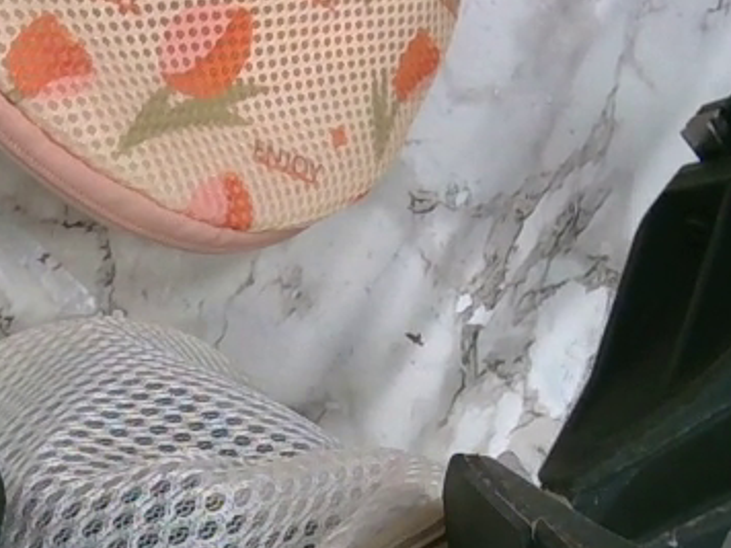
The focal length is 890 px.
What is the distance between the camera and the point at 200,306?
265mm

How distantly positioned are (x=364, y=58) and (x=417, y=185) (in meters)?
0.074

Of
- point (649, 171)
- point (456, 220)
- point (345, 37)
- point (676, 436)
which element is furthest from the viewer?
point (649, 171)

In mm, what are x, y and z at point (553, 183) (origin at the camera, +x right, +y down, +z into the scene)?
(72, -34, 361)

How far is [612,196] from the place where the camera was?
0.384m

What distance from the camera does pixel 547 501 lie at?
119 mm

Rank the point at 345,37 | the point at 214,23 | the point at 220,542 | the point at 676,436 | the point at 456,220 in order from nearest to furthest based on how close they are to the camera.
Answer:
the point at 220,542 < the point at 676,436 < the point at 214,23 < the point at 345,37 < the point at 456,220

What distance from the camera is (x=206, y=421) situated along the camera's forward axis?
16.5 cm

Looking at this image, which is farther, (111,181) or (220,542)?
(111,181)

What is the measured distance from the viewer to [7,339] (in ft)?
0.689

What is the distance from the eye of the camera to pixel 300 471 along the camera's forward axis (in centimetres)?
14.6

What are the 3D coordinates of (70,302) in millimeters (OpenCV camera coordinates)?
(-82, 8, 240)

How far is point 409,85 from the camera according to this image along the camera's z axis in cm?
26.4

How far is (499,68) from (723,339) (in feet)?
0.561

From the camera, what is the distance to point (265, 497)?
0.456ft

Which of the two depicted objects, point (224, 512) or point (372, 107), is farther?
point (372, 107)

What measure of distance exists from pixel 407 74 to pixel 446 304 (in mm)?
95

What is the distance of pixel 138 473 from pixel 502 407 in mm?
224

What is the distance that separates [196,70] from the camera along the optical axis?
0.223 m

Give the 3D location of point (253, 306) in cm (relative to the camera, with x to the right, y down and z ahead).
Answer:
(-3.5, 1.0, 27.6)

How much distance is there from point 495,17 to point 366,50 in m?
0.104

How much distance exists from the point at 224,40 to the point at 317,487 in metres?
0.128
